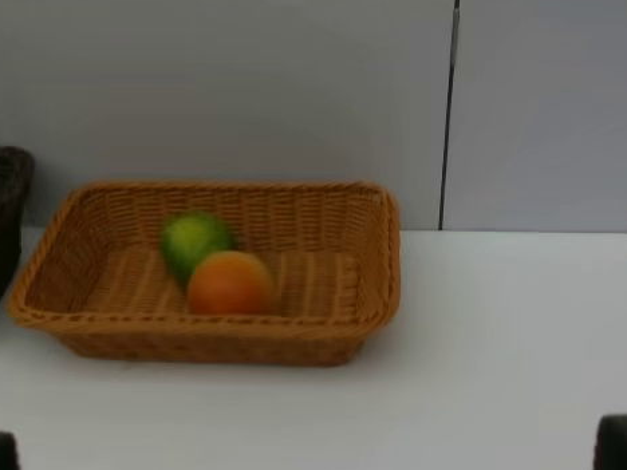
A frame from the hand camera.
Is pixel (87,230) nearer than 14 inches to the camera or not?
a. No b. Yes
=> a
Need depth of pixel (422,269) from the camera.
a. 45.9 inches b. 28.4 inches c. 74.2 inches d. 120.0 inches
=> b
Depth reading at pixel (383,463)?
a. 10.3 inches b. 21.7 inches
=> b
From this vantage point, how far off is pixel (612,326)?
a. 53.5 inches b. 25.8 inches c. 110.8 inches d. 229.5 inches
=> b
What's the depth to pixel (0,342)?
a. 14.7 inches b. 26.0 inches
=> b
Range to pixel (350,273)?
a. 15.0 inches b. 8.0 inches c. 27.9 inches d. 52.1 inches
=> c
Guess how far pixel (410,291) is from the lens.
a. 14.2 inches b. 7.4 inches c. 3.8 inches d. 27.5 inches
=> d
